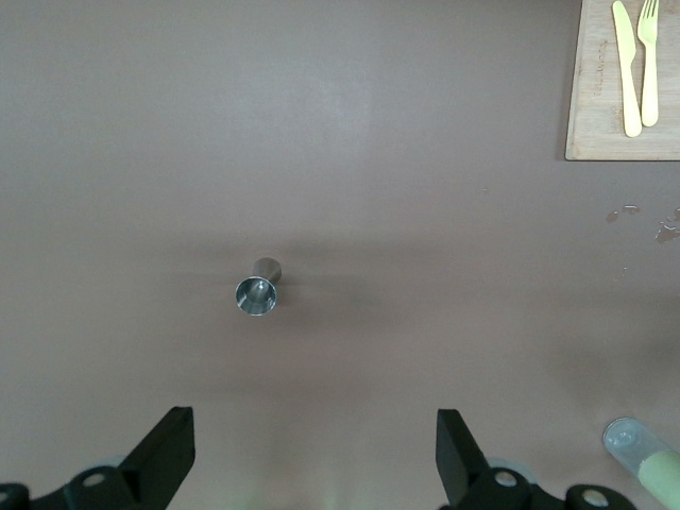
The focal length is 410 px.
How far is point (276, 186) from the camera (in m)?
0.565
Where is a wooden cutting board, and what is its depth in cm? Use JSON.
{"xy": [596, 137], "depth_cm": 55.8}
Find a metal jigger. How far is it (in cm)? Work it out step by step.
Position in the image: (256, 292)
Edge pixels: (240, 282), (275, 289)
Size in pixels = √((275 - 240)² + (289 - 282)²) = 36 px
Physical size ≈ 4.2 cm
Depth = focal length × physical size / size in pixels = 410 × 4.2 / 36 = 47.8 cm
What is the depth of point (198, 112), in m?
0.534
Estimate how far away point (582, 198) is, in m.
0.597
